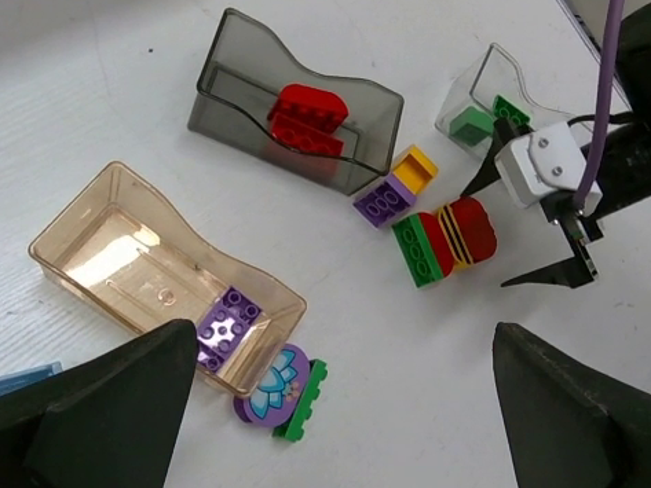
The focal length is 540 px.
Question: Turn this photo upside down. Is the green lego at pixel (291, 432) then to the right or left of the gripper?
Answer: right

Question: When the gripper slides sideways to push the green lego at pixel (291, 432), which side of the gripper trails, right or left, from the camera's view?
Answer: right

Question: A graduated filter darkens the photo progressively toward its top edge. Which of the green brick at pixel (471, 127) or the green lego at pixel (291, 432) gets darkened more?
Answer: the green brick

